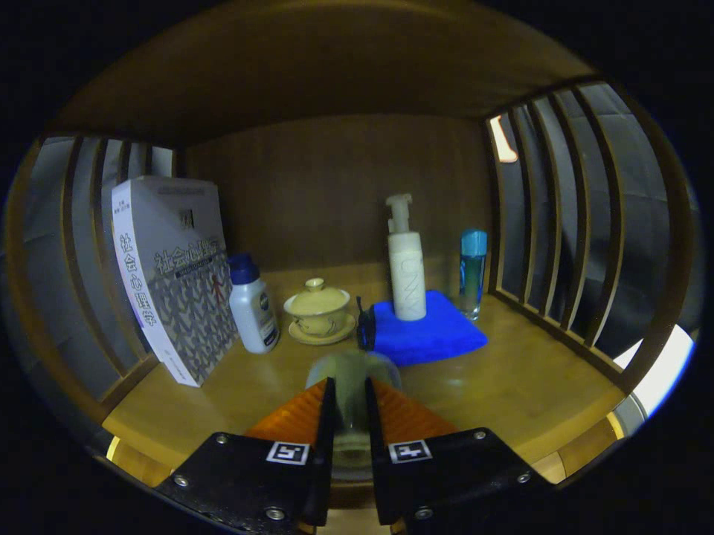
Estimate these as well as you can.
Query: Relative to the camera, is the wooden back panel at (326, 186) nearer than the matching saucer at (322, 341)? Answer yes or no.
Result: No
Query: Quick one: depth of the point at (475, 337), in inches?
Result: 9.4 in.
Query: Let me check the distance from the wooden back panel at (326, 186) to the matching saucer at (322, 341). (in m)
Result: It comes to 0.247 m.
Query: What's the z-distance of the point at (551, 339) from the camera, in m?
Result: It's about 0.220 m away.
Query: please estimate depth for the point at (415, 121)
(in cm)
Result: Roughly 31.2 cm from the viewpoint.
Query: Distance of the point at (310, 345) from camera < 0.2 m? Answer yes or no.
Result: No
